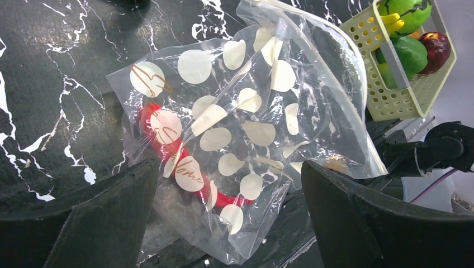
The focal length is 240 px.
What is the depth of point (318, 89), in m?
0.22
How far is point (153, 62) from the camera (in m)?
0.19
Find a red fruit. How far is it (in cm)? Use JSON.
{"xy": [435, 41], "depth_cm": 47.0}
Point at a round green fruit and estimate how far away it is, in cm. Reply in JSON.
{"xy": [412, 12], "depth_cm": 39.6}
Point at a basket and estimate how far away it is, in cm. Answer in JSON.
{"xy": [397, 103], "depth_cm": 41.1}
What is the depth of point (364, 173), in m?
0.25
